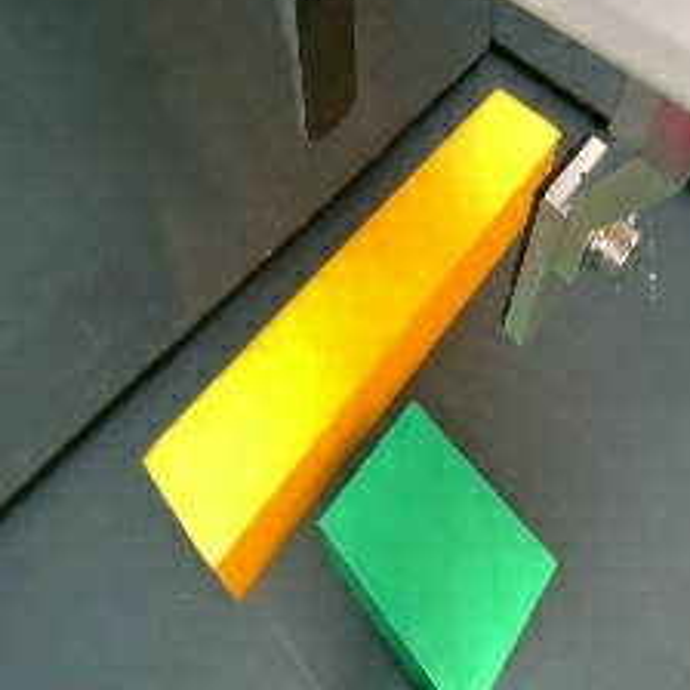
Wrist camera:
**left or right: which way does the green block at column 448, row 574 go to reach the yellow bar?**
left

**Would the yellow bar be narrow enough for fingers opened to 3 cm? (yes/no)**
no

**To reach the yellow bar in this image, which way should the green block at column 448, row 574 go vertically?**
up

